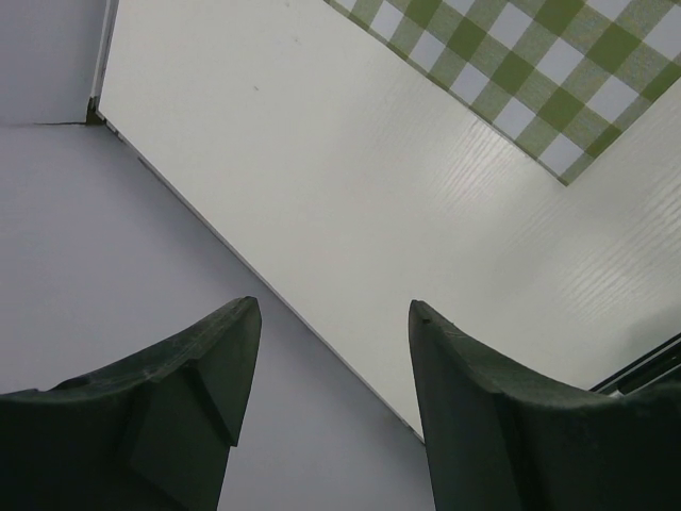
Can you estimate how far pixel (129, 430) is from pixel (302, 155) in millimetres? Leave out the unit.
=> 421
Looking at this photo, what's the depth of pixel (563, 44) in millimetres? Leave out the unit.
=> 310
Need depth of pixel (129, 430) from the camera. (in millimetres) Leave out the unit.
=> 62
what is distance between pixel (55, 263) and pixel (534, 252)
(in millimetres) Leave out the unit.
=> 496
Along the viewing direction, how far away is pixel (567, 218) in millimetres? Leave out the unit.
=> 345
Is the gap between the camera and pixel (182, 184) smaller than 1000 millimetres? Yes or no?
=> yes
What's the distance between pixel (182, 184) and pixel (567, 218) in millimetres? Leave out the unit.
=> 473
